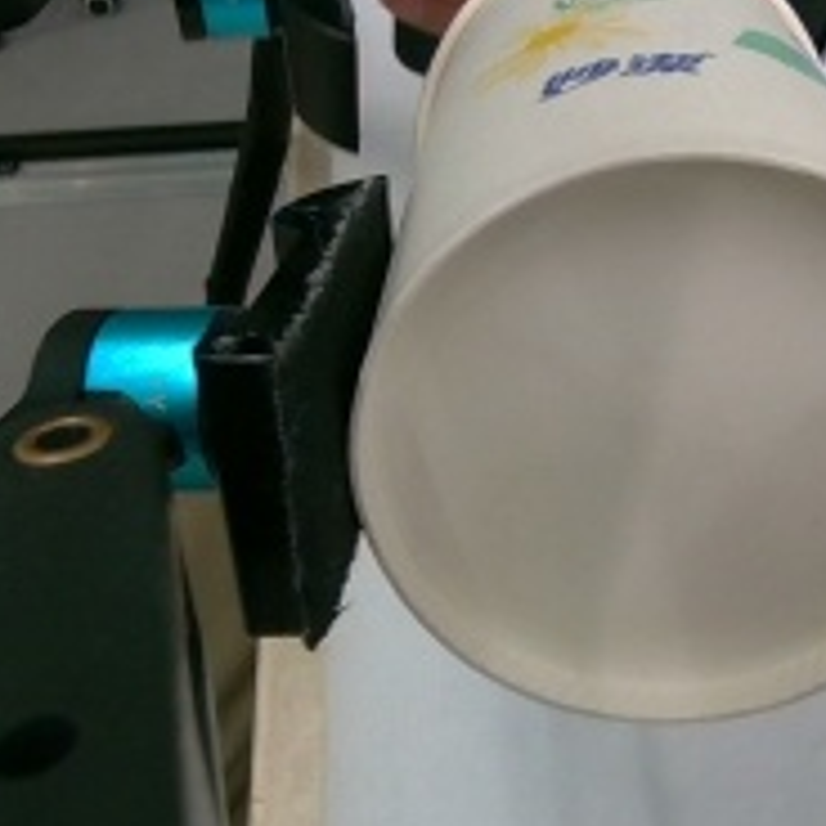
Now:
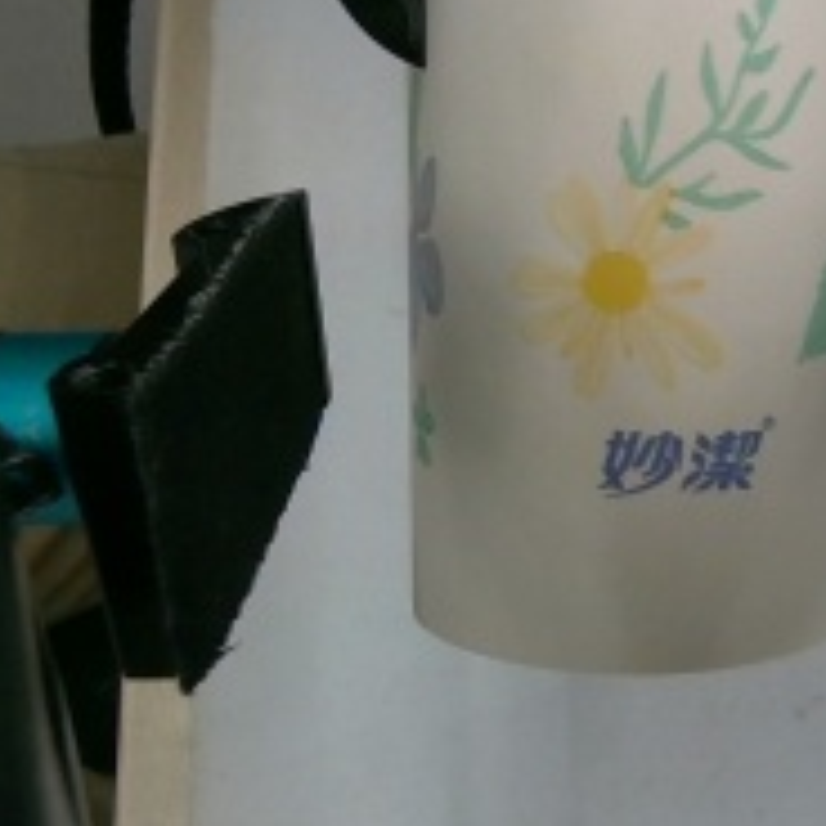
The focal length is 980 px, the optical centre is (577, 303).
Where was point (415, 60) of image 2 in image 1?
moved
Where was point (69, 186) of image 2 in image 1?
hidden
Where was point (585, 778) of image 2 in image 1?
out of view
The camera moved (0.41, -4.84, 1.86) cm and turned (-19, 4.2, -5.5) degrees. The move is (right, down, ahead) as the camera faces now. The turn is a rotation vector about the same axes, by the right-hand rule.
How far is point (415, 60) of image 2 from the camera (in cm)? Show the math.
In image 1: it moved, so can't triangulate
Depth by eye ≈ 10.9 cm
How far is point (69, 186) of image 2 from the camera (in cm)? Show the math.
In image 1: hidden, so can't triangulate
Depth by eye ≈ 35.6 cm
